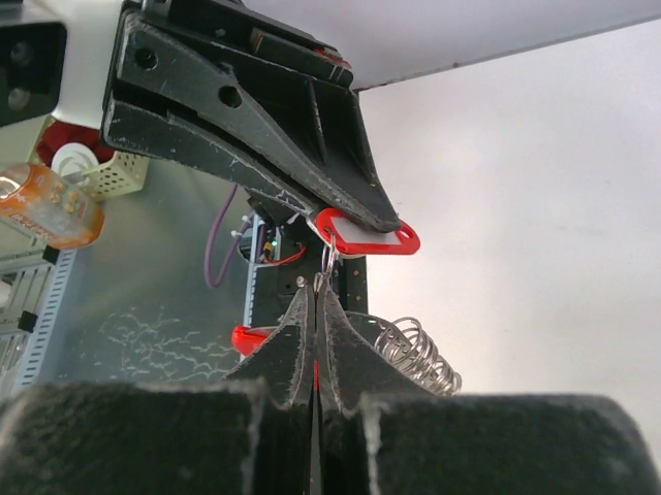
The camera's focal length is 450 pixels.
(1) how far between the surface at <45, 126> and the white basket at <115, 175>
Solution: The actual distance between the surface at <45, 126> and the white basket at <115, 175> is close to 22.0 cm.
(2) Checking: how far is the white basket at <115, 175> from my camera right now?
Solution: Relative to the camera, the white basket at <115, 175> sits at a depth of 72.2 cm.
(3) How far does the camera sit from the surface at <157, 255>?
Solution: Seen from the camera, the surface at <157, 255> lies at a depth of 68.1 cm.
